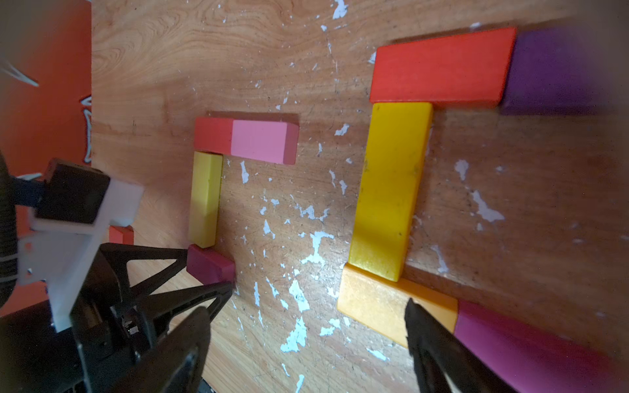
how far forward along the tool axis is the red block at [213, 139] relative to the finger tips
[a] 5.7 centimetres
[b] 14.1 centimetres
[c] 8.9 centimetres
b
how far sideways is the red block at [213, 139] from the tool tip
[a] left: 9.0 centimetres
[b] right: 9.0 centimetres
a
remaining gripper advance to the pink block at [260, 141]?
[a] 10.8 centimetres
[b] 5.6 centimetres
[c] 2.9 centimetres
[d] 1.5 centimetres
a
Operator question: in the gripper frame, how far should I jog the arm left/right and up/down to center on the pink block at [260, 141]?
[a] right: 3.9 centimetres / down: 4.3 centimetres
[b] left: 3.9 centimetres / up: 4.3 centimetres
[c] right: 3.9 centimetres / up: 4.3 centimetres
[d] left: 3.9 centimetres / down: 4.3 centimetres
b
